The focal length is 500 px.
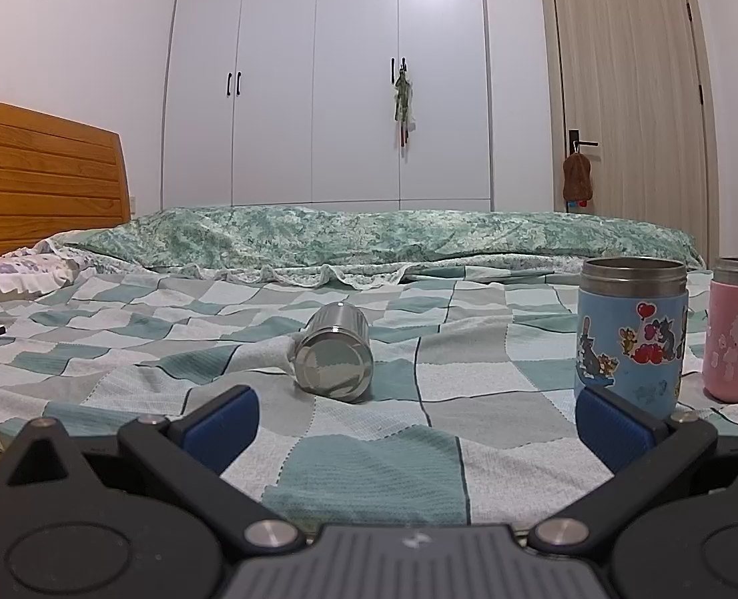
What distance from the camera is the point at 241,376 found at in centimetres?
41.4

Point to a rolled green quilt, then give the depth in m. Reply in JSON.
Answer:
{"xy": [396, 235], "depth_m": 1.235}

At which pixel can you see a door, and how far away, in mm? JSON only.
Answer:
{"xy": [628, 89], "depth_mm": 2123}

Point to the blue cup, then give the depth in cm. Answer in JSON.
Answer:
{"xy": [631, 332], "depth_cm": 29.4}

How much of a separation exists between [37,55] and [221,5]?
4.031ft

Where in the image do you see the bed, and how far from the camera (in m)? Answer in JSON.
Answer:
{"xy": [355, 461], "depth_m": 0.282}

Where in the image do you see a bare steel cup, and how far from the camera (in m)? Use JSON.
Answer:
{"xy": [335, 361], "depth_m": 0.401}

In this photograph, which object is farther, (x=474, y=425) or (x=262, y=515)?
(x=474, y=425)

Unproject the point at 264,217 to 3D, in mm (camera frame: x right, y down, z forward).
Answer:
(-305, -235, 1414)

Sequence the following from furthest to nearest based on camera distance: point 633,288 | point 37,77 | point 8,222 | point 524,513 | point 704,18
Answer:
point 704,18, point 37,77, point 8,222, point 633,288, point 524,513

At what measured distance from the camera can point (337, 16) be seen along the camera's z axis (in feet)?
7.473

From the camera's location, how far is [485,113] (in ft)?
7.379

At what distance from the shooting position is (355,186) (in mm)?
2387

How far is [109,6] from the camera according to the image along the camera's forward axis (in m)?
1.834

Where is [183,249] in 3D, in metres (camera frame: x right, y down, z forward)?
(-0.509, -0.129, 1.299)

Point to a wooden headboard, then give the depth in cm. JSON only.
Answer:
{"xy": [1, 168], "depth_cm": 129.7}

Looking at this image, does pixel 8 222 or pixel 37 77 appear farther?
pixel 37 77

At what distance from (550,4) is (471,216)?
1691mm

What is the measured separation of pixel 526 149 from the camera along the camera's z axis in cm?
224.5

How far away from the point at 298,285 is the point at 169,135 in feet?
6.255

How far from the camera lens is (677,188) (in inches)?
84.83

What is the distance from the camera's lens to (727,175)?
205.2 cm

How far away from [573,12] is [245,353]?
251.6 cm
